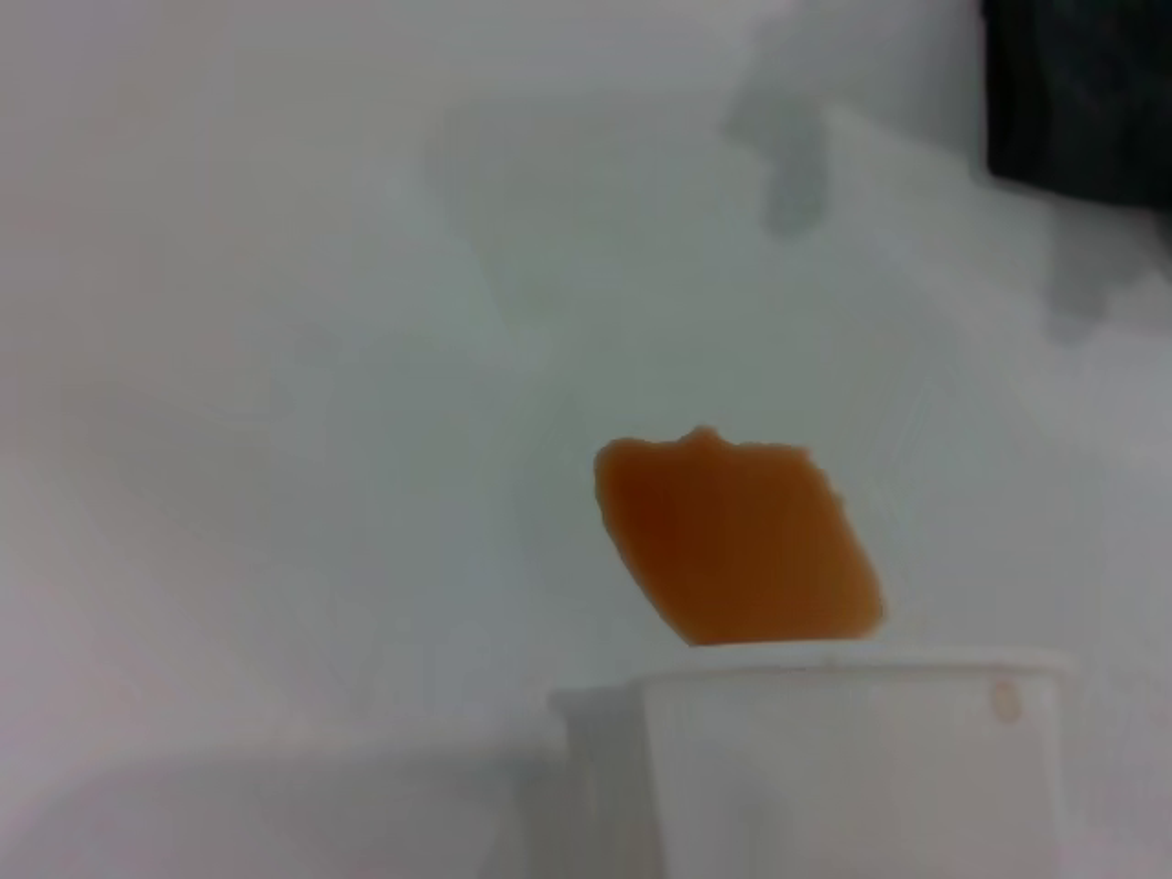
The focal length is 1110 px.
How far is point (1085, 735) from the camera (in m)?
0.223
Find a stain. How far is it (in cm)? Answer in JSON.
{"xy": [742, 546], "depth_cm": 23.5}
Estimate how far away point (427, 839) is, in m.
0.205
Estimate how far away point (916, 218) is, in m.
0.276
